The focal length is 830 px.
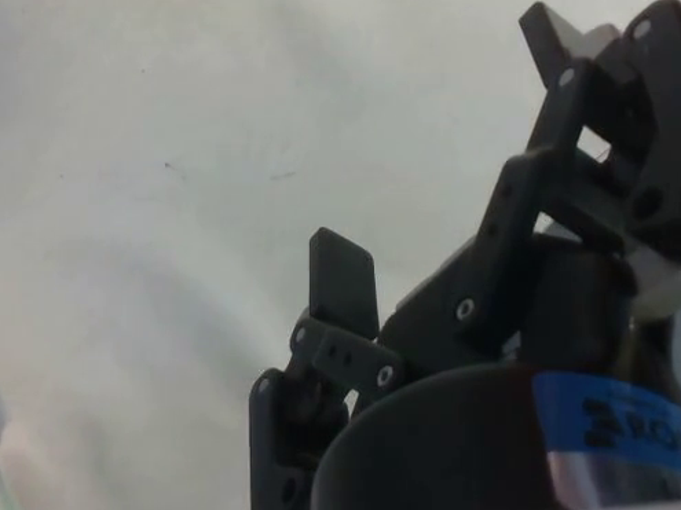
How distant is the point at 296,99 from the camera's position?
0.446m

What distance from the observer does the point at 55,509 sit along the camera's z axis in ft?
1.974

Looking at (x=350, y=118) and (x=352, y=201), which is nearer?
(x=350, y=118)

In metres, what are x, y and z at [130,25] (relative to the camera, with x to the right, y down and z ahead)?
(-0.092, -0.101, 0.369)

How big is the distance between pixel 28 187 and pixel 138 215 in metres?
0.063

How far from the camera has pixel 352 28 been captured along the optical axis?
43.1cm

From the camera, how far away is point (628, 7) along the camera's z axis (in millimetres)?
528

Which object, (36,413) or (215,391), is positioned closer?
(36,413)

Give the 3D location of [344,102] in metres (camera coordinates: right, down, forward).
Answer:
(0.002, -0.085, 0.464)

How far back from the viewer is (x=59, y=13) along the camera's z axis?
0.350m

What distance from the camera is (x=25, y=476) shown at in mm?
554

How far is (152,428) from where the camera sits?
0.591 m

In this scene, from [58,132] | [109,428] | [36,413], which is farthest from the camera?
[109,428]

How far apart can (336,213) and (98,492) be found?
0.918 feet

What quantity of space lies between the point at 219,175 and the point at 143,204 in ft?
0.143

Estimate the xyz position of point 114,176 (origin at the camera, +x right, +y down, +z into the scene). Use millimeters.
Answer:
(-114, -39, 421)

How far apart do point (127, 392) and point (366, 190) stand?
20.5cm

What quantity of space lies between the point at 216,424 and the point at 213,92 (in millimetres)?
299

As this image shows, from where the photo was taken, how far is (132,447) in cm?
59.6

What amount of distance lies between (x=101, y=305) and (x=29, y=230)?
77 millimetres

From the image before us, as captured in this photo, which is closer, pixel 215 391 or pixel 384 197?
pixel 384 197

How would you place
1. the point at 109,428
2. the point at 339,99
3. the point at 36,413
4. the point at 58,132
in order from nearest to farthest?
the point at 58,132
the point at 339,99
the point at 36,413
the point at 109,428

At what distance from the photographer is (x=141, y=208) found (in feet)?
1.458
